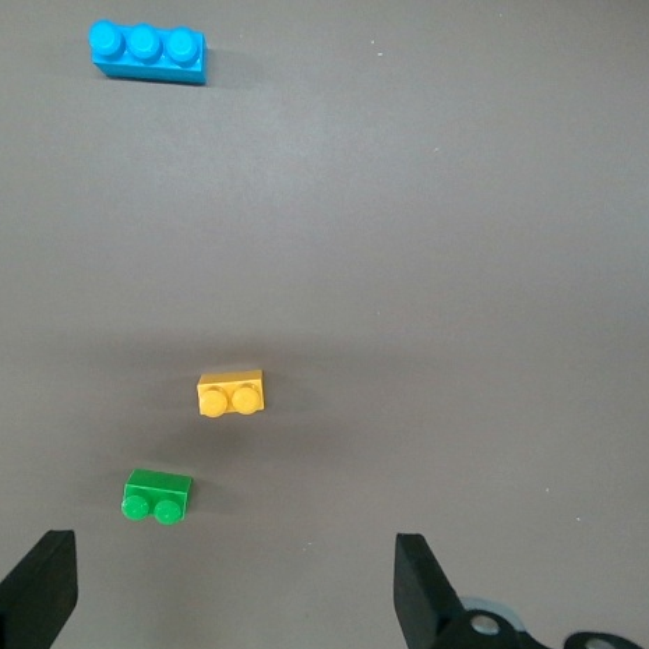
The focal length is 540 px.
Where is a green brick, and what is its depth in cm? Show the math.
Pixel: (159, 497)
Edge pixels: (123, 492), (189, 502)
Size in pixels = √((189 − 123)² + (502 − 492)²) = 67 px
True size ≈ 6.6 cm
Depth = focal length × true size ÷ size in pixels = 540 × 6.6 ÷ 67 = 53.2 cm
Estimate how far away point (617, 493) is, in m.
0.590
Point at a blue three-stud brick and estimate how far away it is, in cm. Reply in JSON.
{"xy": [147, 53], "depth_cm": 44.8}
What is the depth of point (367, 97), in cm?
50.5
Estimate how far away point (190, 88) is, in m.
0.500
